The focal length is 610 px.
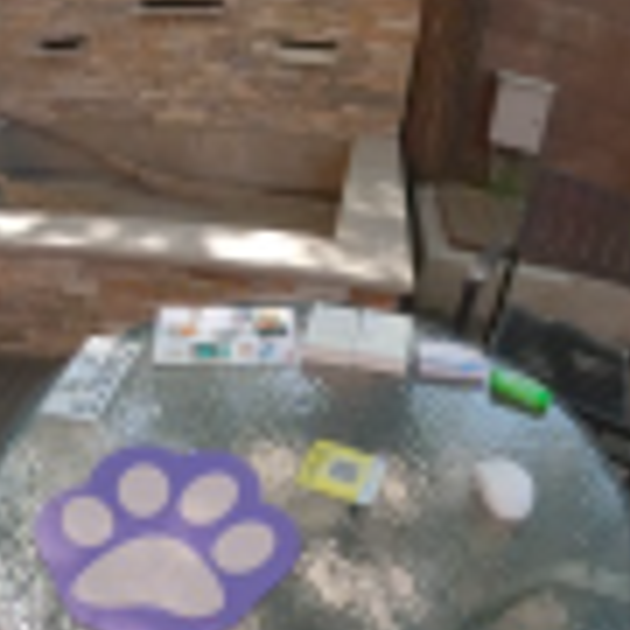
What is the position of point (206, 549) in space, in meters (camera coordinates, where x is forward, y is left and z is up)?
(0.569, 0.110, -0.228)

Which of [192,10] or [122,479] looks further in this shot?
[192,10]

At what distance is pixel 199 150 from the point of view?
3492mm

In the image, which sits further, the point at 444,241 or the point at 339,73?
the point at 339,73

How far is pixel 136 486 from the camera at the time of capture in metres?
0.631

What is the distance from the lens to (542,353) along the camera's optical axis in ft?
5.160

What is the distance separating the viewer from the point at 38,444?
2.197ft

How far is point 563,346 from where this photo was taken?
1.637 meters

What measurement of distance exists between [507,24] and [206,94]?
1.747 m

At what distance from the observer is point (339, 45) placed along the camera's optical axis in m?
3.145

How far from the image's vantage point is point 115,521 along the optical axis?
0.586 m

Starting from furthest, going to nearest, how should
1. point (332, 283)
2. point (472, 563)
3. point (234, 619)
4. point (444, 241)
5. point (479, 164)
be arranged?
point (479, 164)
point (444, 241)
point (332, 283)
point (472, 563)
point (234, 619)

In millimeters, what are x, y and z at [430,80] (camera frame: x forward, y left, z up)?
(3098, -589, 1291)

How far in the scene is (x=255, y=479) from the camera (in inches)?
26.09

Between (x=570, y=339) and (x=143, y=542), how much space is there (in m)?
1.450

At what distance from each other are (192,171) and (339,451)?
312.2 cm

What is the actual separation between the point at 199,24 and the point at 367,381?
9.771ft

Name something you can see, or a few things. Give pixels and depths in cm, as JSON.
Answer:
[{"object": "purple paw-print mat", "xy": [171, 535], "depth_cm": 57.9}, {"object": "small pale mouse", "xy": [500, 493], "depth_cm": 64.3}]
